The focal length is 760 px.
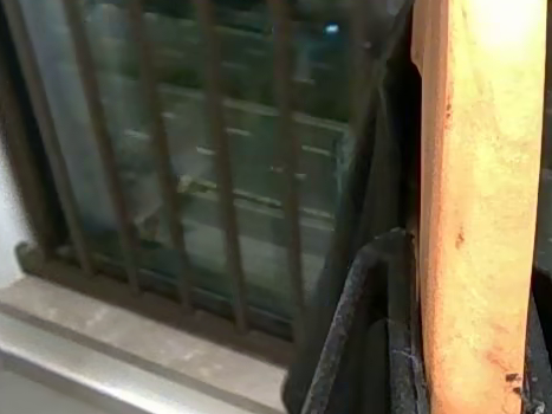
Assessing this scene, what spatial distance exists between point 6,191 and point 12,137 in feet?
0.432

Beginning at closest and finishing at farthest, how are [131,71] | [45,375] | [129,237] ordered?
[131,71] → [129,237] → [45,375]

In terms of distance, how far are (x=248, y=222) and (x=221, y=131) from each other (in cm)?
18.6

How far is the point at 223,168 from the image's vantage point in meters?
1.300

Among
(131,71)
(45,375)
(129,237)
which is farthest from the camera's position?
(45,375)

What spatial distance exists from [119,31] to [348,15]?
1.397 feet

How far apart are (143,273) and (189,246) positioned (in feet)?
0.554

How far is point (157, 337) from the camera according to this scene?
62.69 inches

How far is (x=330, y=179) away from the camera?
120.5 cm

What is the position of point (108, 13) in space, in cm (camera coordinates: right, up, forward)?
(-25.3, 29.9, 128.4)

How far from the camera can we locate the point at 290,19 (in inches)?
42.78

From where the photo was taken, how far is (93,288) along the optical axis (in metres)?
1.680

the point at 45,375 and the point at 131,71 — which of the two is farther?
the point at 45,375

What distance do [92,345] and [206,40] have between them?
0.747 meters

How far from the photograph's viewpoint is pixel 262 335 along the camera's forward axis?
1496mm

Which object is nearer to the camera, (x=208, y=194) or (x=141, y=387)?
(x=208, y=194)

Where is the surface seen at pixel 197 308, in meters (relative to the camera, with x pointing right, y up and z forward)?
(-0.149, -0.202, 1.562)

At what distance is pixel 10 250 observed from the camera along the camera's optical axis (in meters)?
1.750

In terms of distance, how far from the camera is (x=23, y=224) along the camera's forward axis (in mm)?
1750

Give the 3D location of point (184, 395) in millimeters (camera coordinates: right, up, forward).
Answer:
(-184, -393, 1623)

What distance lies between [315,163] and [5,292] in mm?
879

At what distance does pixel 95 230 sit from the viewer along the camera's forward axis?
1642 mm
